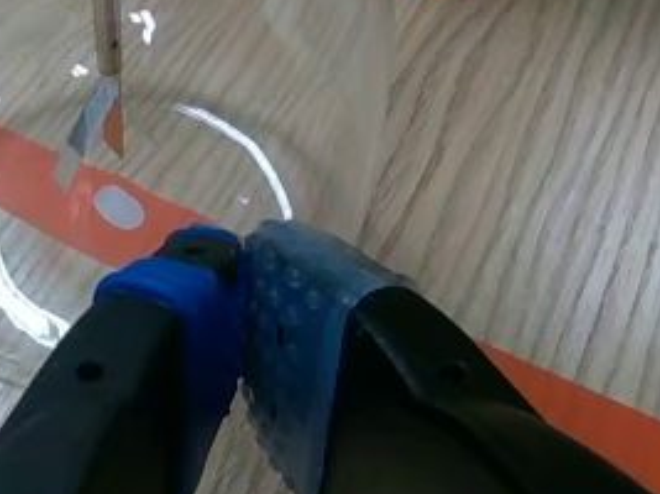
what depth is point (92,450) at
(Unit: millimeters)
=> Approximately 78 millimeters
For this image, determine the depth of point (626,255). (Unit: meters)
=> Approximately 0.22 meters
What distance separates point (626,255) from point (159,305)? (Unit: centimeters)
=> Approximately 14 centimeters
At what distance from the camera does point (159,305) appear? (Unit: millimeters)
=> Approximately 103 millimeters
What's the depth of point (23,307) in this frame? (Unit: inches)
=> Approximately 6 inches
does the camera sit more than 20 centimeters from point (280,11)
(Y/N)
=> N
